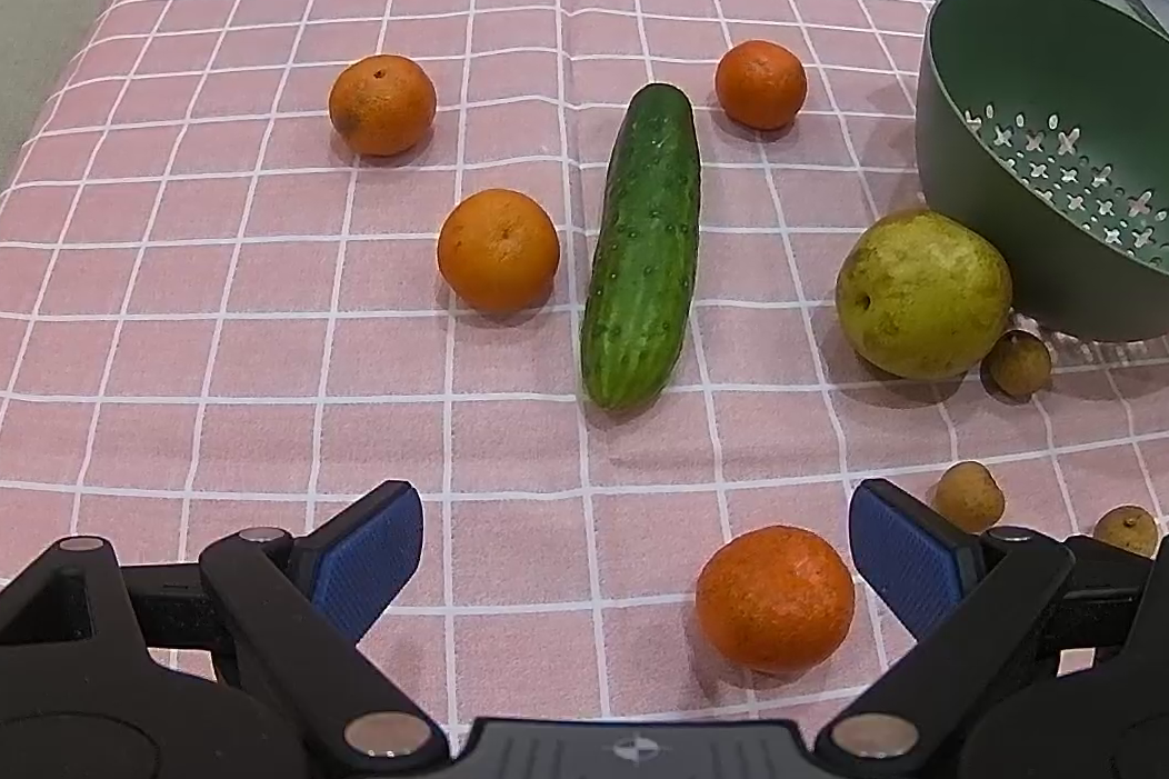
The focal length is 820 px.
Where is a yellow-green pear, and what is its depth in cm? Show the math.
Position in the image: (922, 295)
Endpoints: (879, 369), (967, 227)
Size in the image = sqrt((967 - 879)^2 + (369 - 227)^2) = 167 px
Physical size: about 5.9 cm
Distance from the camera = focal length * physical size / size in the image = 820 * 5.9 / 167 = 29.0 cm
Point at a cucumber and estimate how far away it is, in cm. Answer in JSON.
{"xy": [645, 245], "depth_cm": 28.9}
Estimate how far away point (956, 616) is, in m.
0.076
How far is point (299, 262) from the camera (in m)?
0.310
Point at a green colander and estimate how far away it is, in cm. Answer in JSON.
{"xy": [1103, 161], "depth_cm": 39.6}
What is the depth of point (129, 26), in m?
0.395
